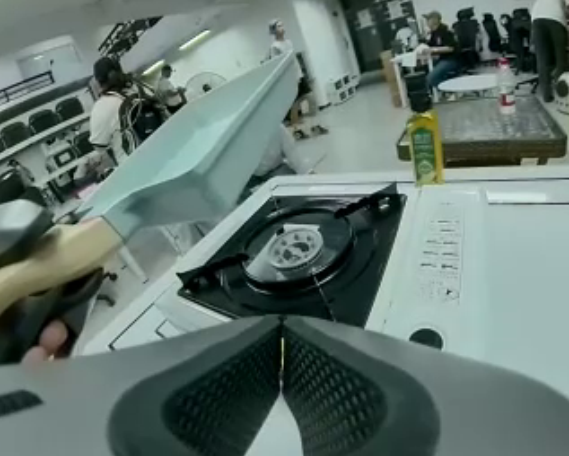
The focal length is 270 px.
Give me the range from the camera to the point at (43, 76). Use m. Just the number. 5.66
what is distance between the point at (214, 43) and the stove at pixel (431, 250)
Use m. Just the number. 6.69
Which one is more distant from the lens: the point at (214, 43) or the stove at pixel (431, 250)? point at (214, 43)
The point at (463, 324) to the point at (162, 31), how far in m? Just the number. 7.37
